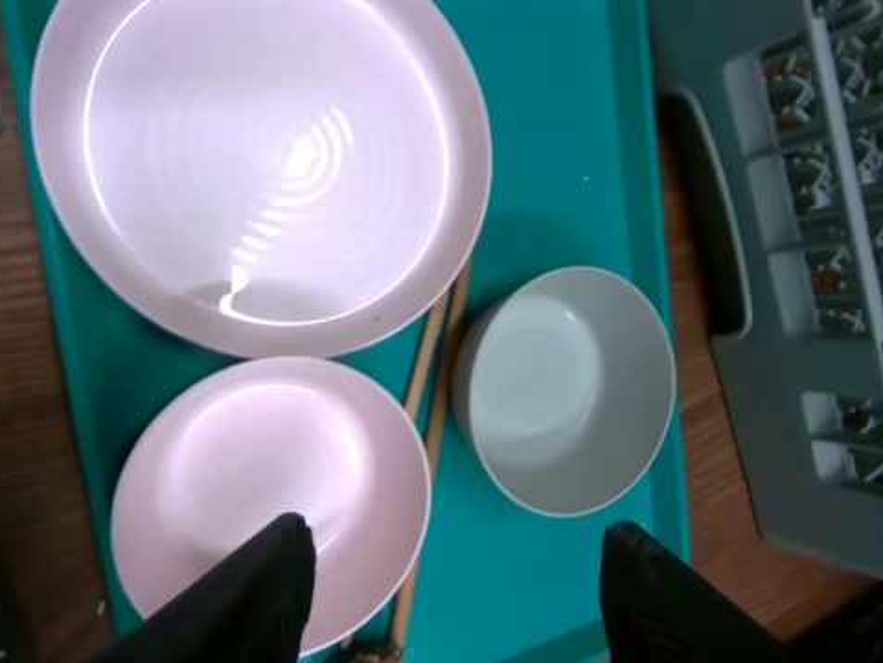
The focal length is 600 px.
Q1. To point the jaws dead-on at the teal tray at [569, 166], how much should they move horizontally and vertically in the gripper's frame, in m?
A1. 0.061 metres right / 0.009 metres up

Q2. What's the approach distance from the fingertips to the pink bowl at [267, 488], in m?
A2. about 0.138 metres

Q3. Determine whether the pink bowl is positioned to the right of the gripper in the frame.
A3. no

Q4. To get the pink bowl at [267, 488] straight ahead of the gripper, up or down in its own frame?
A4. down

